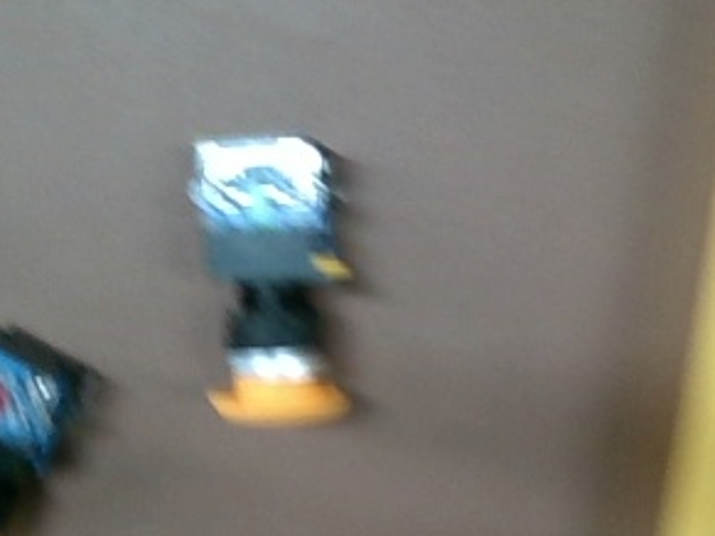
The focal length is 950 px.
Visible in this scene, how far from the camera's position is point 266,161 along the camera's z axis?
10.54 inches

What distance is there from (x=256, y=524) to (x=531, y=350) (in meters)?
0.105

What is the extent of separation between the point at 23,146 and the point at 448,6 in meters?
0.140

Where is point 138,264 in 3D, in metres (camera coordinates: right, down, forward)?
(-0.069, -0.001, 0.305)

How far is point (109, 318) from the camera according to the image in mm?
308

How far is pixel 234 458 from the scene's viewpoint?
304 millimetres

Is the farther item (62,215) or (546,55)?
(62,215)

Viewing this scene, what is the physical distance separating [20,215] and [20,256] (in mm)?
13

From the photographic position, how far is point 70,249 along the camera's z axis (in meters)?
0.308

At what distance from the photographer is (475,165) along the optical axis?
28.6 centimetres

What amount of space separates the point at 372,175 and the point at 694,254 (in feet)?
0.321

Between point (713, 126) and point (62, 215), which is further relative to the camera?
point (62, 215)

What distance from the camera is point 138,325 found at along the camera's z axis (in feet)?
1.005

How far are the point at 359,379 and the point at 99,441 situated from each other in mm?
90

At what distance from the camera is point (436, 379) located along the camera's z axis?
291mm

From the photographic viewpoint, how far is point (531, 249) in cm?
28.4

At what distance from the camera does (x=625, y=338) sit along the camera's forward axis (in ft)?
0.920

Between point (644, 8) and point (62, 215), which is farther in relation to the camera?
point (62, 215)

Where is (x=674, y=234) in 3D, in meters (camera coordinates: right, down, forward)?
(0.092, -0.009, 0.277)

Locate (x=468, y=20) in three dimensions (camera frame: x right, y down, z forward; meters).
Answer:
(0.032, -0.071, 0.284)

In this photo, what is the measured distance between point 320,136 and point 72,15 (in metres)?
0.086
